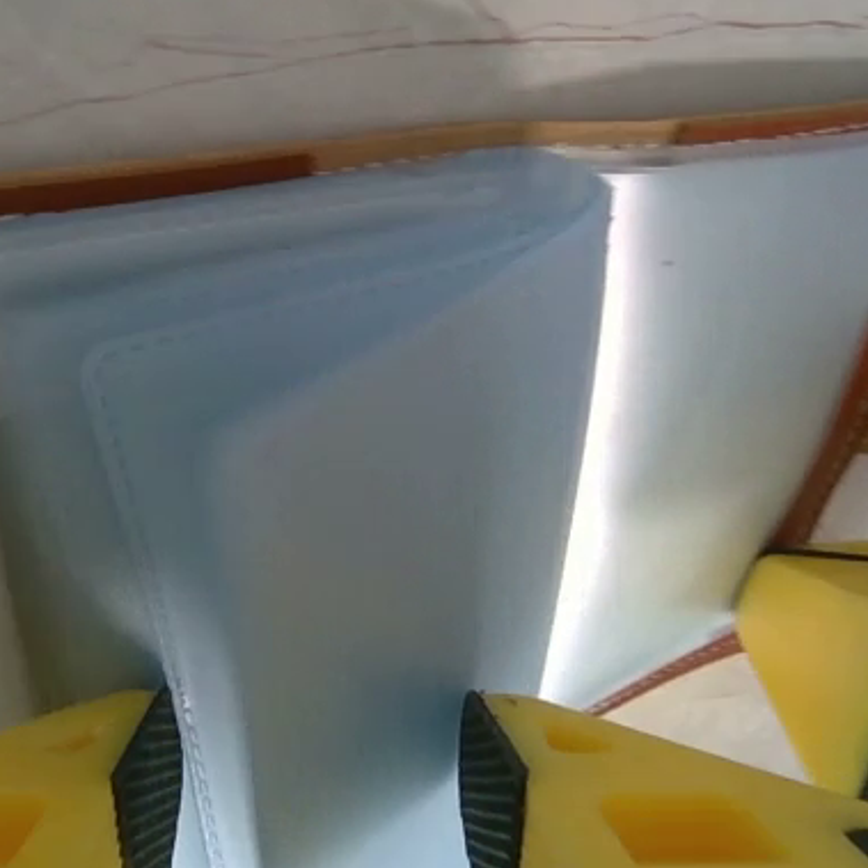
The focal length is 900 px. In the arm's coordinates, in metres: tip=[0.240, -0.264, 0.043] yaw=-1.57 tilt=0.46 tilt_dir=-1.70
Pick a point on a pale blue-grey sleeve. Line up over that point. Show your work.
Pale blue-grey sleeve: pixel (351, 603)
Where the gripper would land: (306, 714)
Offset right in the picture ≈ 0.006 m
Offset up in the picture ≈ 0.011 m
Picture right, in the arm's axes = (cos(yaw), sin(yaw)) = (cos(-1.57), sin(-1.57)) = (0.001, -1.000)
Picture up, in the arm's axes = (-sin(yaw), cos(yaw)) = (1.000, 0.001)
Move = offset right × picture right + offset up × picture up = 0.006 × (0.001, -1.000) + 0.011 × (1.000, 0.001) = (0.011, -0.006) m
New position = tip + move = (0.240, -0.264) + (0.011, -0.006) = (0.251, -0.270) m
Distance to move = √(0.011² + (-0.006)²) = 0.013 m
Already lined up (within 0.02 m)? 0.013 < 0.02, so yes
